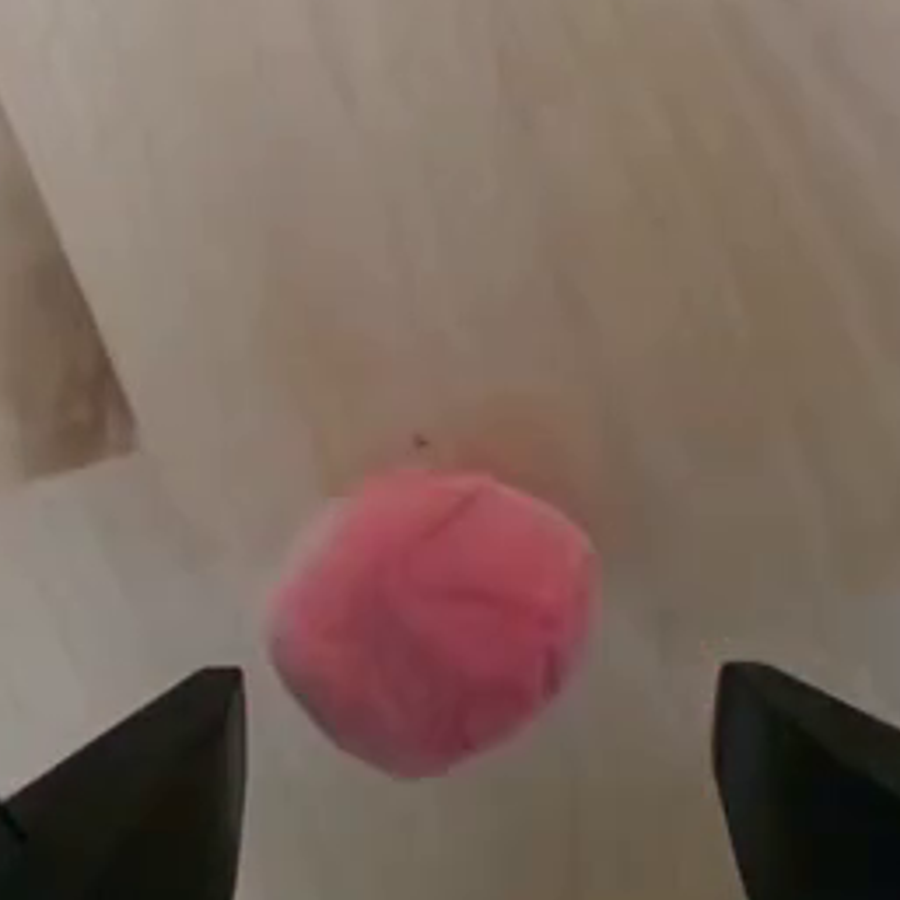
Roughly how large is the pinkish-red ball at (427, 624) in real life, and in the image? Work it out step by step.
Real span: about 2.9 cm
Edges: (361, 759), (498, 483)
Span in the image = sqrt((498 - 361)^2 + (759 - 483)^2) = 308 px
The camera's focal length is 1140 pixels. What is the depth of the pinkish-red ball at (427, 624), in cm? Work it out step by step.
Distance from the camera = focal length * real span / span in the image = 1140 * 2.9 / 308 = 10.7 cm
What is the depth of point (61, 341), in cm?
11.8
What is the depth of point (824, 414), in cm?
10.4
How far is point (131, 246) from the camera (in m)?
0.111
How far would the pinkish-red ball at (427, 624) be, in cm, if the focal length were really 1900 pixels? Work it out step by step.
Distance from the camera = focal length * real span / span in the image = 1900 * 2.9 / 308 = 17.9 cm
